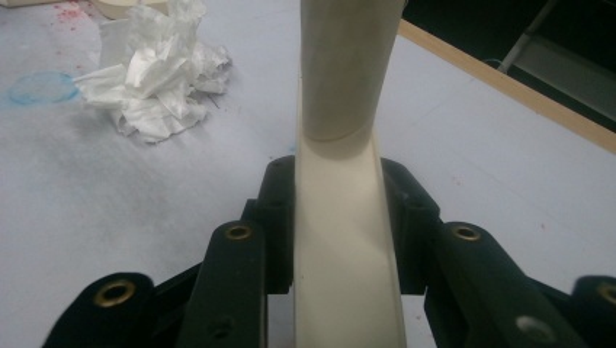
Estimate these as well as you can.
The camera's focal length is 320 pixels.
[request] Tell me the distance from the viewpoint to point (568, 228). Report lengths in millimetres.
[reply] 255
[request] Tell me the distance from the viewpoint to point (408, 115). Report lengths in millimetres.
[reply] 317
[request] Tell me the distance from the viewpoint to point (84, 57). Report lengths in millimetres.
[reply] 290
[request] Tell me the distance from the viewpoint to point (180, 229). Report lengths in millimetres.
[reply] 198
